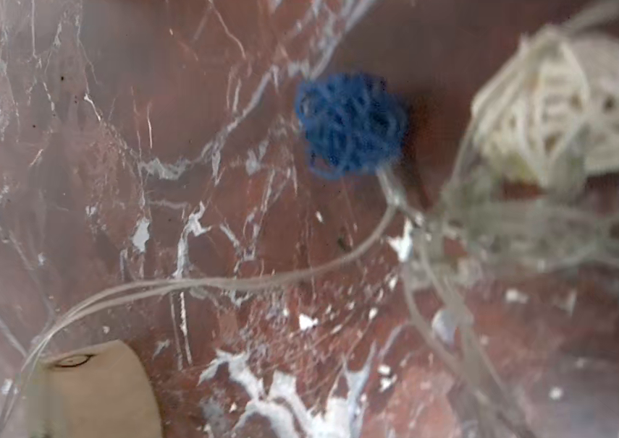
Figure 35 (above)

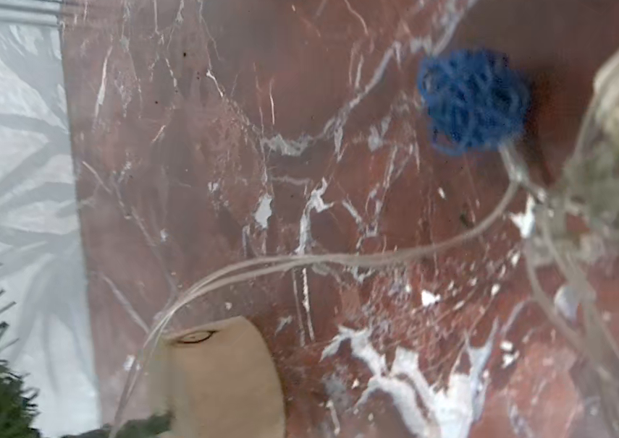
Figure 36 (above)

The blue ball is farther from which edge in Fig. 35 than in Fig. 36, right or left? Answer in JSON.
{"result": "right"}

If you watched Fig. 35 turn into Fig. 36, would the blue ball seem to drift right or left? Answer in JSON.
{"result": "right"}

